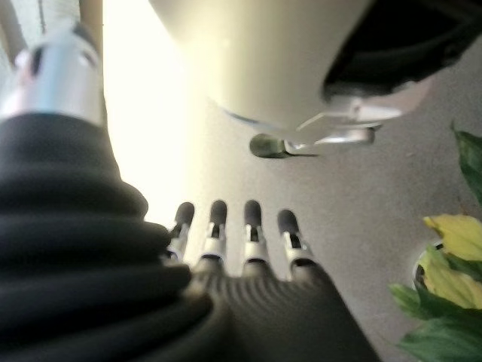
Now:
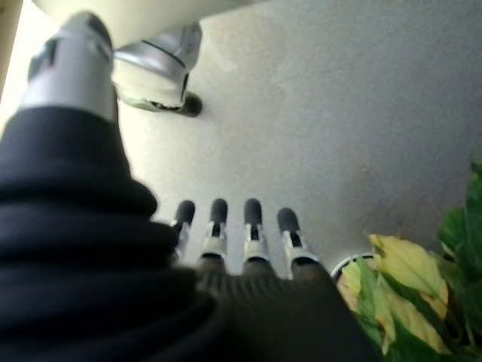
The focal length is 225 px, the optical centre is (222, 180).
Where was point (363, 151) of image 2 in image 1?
[401, 137]
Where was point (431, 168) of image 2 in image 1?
out of view
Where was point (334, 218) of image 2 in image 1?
[395, 209]
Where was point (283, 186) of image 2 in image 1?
[328, 191]
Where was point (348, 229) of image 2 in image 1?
[416, 217]
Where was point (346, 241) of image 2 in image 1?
[418, 230]
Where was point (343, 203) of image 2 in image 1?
[398, 192]
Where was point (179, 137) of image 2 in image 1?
[227, 174]
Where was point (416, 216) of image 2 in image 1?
out of view
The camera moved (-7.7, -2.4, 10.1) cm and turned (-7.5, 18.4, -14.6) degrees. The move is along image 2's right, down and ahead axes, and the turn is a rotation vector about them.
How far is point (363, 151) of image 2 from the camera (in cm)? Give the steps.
Match in image 1: (401, 137)
Lens distortion: small
Corrected for the turn = (401, 137) rotated by (7.5, -18.4, 14.6) degrees = (314, 148)
Disparity in x = 314 - 363 = -49 px
Pixels from centre = 314 - 222 = 92 px
Depth = (focal length · move right - pixels from centre · move ahead) / disparity = (225 · (-7.7) - 92 · 10.1) / (-49) = (-1732.5 - 929.2) / (-49) = -2661.7 / (-49) = 54.3 cm
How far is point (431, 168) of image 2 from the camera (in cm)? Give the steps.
Match in image 1: out of view, so can't triangulate
Depth ≈ 56.1 cm
